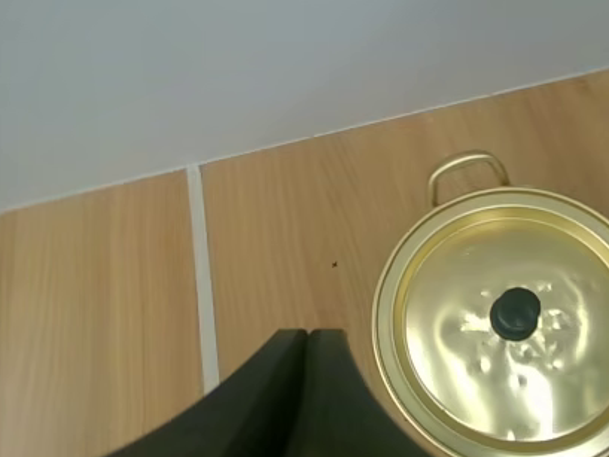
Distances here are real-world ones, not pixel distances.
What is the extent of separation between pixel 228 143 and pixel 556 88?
28.1 cm

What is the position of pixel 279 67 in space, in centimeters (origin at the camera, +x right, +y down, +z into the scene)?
(-1.7, -11.5, 41.5)

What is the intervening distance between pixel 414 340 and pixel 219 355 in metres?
0.166

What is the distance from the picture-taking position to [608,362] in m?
0.311

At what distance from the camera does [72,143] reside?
468mm

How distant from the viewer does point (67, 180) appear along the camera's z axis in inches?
20.38

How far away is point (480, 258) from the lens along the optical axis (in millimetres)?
352

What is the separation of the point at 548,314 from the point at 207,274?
0.867 feet

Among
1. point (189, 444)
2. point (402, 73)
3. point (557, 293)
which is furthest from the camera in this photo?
point (402, 73)

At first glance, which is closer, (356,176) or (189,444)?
(189,444)

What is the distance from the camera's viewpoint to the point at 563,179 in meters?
0.432

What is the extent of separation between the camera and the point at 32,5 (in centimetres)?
34.1

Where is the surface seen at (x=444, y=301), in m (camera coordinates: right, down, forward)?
(0.085, 0.044, 0.346)

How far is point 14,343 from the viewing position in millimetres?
492

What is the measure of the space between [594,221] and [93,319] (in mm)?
381

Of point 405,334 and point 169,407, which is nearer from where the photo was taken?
point 405,334

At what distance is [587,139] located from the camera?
17.32 inches

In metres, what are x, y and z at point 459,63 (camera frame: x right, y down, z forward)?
(0.120, -0.128, 0.433)

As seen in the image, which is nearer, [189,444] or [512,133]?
[189,444]

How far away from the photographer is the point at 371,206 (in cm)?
46.3

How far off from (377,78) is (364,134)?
0.063 meters

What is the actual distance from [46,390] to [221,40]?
0.295 metres

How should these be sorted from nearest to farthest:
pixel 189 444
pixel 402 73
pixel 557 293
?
1. pixel 189 444
2. pixel 557 293
3. pixel 402 73
